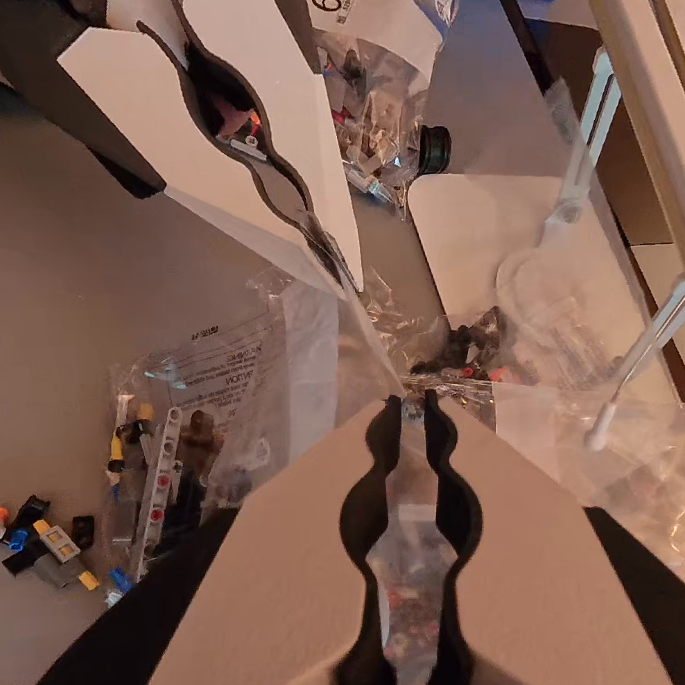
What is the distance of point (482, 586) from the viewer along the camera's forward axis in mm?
72

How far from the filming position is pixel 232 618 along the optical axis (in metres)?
0.07

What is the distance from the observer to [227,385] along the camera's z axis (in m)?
0.32

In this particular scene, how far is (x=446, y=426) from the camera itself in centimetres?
11.5

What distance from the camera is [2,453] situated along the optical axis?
28.4 centimetres

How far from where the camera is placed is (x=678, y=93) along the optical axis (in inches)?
9.44

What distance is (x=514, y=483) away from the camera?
94 mm

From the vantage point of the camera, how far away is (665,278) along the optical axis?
46.0 cm
